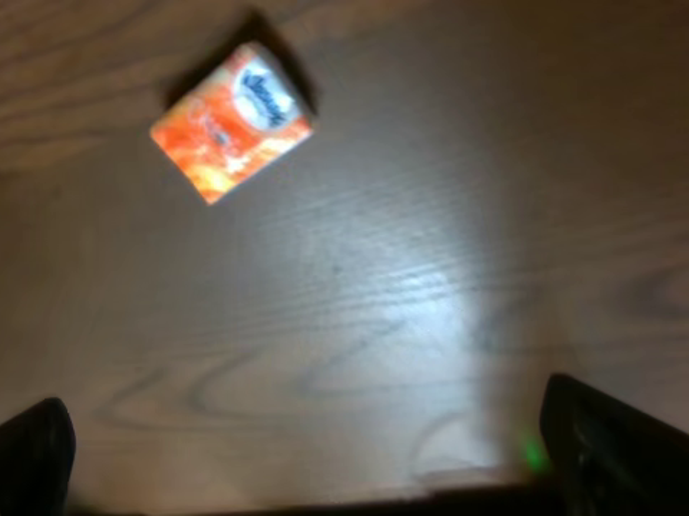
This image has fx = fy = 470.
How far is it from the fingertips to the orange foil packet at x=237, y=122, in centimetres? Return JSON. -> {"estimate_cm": 17.7}
